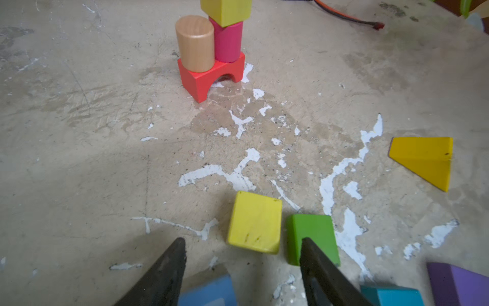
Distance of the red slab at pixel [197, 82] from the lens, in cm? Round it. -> 15 centimetres
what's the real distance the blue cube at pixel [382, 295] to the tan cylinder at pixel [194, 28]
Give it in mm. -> 213 millimetres
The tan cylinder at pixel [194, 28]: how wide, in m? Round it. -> 0.03 metres
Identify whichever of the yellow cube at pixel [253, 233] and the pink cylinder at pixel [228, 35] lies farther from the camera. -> the pink cylinder
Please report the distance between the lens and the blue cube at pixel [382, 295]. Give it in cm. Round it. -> 11 centimetres
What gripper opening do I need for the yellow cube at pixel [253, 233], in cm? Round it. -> 3 centimetres
